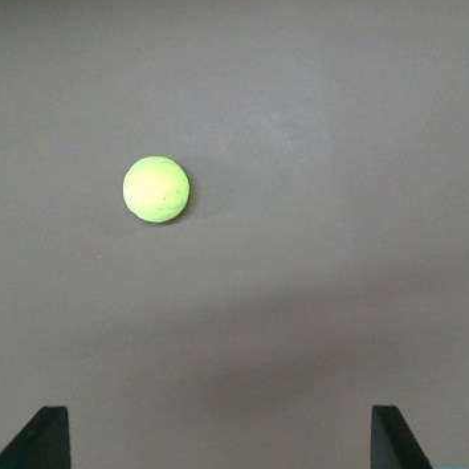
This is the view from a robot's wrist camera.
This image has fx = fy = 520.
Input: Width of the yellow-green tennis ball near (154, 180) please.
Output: About 7.0 centimetres across.
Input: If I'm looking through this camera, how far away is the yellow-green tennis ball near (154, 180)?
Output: That's 54.8 centimetres.
